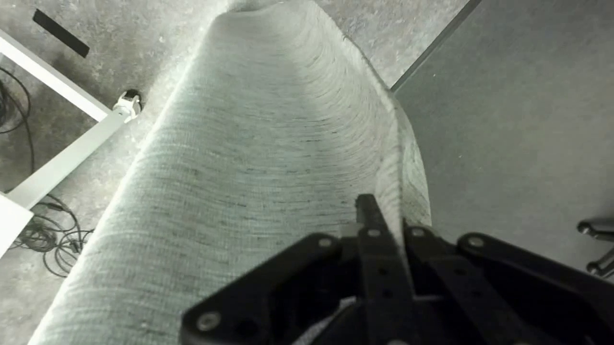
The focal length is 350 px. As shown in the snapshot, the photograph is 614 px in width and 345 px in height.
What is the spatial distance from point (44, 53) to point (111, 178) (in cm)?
61.3

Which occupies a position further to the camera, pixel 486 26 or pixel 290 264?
pixel 486 26

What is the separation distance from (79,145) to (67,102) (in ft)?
1.897

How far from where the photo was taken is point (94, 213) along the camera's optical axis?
1.863m

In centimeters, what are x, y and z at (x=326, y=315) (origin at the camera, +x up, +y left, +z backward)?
(-4.9, -0.6, -12.0)

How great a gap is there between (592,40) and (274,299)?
69.10 inches

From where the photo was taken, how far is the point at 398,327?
0.075 m

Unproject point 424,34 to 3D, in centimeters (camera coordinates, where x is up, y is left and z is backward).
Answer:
(55.2, -46.0, -139.6)

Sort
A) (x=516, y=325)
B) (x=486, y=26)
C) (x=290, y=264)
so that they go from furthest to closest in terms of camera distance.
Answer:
(x=486, y=26) > (x=290, y=264) > (x=516, y=325)

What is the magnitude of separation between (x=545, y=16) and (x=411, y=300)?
1612 mm

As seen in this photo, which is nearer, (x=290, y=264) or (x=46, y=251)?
(x=290, y=264)

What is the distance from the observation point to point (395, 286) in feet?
0.301

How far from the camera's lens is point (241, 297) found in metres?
0.094

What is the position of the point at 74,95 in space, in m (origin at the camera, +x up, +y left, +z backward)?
(0.303, 0.907, -1.367)

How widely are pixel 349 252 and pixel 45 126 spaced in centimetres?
187.0

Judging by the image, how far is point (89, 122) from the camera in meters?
1.559

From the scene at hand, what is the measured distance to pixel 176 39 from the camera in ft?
4.681

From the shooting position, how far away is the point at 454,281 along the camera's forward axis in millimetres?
93

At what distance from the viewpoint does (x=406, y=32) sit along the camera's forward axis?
1.391m

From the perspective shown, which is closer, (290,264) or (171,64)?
(290,264)

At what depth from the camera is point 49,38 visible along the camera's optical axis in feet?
4.607

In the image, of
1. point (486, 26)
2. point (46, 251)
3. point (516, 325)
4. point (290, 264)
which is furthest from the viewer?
point (46, 251)

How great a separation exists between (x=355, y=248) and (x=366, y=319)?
4.8 centimetres
